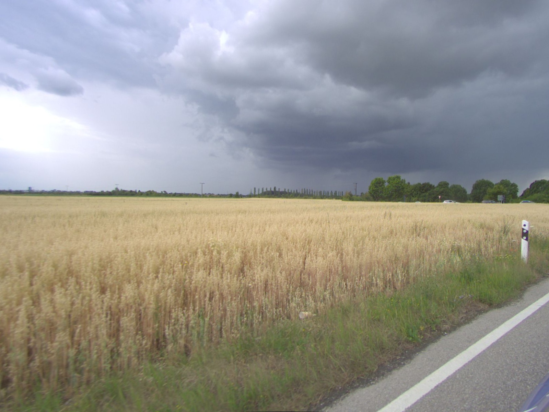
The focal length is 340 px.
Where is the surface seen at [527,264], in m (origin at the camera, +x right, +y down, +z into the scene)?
(5.53, 1.22, 7.26)

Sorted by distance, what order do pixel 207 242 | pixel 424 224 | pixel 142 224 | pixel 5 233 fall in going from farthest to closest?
pixel 424 224 → pixel 142 224 → pixel 5 233 → pixel 207 242

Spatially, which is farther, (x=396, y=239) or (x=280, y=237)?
(x=396, y=239)

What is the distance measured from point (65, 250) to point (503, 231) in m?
11.3

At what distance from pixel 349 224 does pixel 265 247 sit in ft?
10.1

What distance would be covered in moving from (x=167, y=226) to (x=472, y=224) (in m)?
9.32

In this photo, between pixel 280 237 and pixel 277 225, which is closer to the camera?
pixel 280 237

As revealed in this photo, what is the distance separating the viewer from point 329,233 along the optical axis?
6.93 metres

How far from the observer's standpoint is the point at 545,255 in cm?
842

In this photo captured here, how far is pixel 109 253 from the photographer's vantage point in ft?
14.7

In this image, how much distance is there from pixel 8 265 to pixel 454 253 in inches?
292

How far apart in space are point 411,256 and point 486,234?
4.63m

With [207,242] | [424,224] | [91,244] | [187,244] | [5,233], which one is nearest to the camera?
[91,244]

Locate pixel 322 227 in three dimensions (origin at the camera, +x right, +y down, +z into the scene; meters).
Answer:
(1.12, 0.49, 7.93)

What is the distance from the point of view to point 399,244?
6942 mm

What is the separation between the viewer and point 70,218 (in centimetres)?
814

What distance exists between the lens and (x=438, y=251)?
735 cm

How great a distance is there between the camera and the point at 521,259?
7675 millimetres

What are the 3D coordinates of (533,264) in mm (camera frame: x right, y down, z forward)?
(5559, 1214, 7139)

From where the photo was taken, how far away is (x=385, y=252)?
20.9 feet

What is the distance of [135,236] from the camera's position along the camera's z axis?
219 inches

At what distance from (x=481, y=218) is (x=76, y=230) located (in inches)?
454
